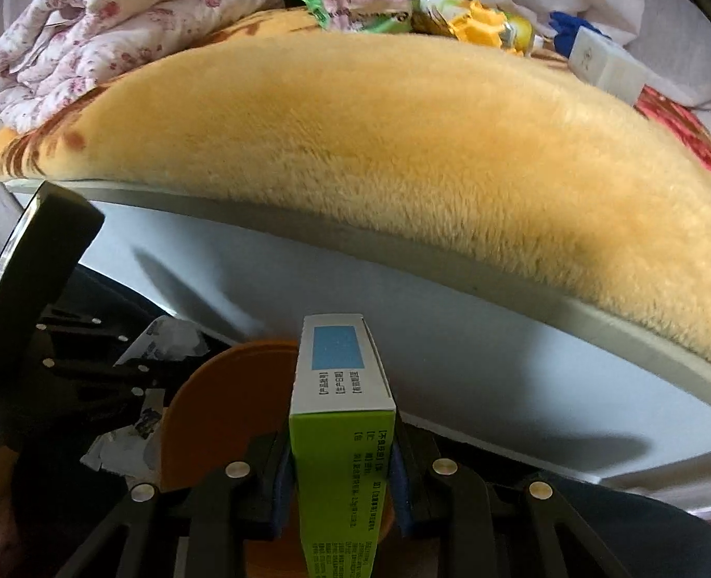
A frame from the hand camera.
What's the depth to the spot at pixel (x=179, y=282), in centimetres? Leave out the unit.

37.3

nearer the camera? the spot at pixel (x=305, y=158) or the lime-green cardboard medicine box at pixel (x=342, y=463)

lime-green cardboard medicine box at pixel (x=342, y=463)

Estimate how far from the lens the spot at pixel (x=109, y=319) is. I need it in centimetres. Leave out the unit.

26.7

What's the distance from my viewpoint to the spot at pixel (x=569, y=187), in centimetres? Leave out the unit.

8.0

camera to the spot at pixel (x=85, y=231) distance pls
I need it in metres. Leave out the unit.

0.094

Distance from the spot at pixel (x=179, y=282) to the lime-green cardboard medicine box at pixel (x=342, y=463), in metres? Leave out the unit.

0.370

